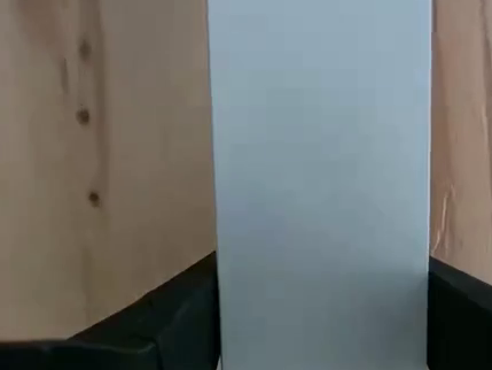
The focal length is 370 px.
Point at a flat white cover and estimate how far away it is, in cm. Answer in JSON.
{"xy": [318, 168], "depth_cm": 8.1}
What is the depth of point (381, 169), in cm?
8.1
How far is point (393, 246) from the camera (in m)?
0.083
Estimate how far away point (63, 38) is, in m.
0.120
